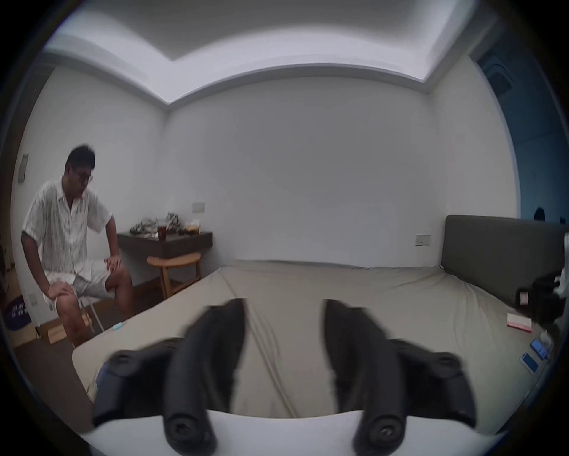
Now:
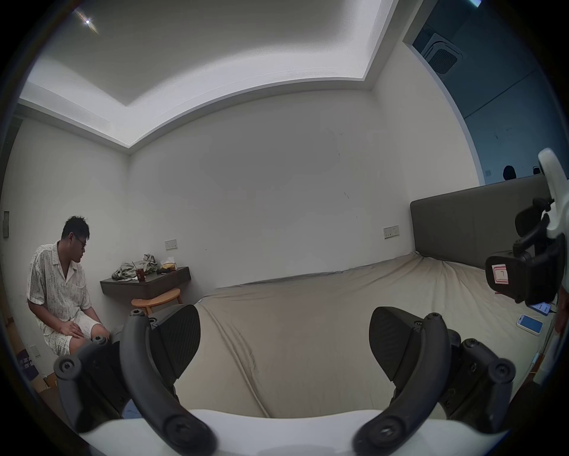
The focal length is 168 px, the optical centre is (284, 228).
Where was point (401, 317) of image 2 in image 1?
on the gripper
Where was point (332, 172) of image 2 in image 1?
[378, 166]
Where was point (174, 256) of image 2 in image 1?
[200, 220]
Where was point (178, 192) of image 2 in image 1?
[215, 155]
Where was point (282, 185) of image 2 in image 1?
[327, 167]
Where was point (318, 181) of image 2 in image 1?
[363, 172]
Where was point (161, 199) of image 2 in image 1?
[196, 160]
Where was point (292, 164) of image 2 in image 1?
[340, 148]
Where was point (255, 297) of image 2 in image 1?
[278, 277]
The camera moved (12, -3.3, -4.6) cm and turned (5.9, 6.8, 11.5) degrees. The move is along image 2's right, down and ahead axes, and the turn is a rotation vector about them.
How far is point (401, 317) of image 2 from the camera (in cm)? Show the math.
In image 1: it moves with the camera, so can't triangulate
Depth by eye ≈ 6.3 cm
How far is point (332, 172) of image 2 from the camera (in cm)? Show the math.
In image 1: (378, 166)
Lens distortion: too large to triangulate
Depth by eye ≈ 142.5 cm
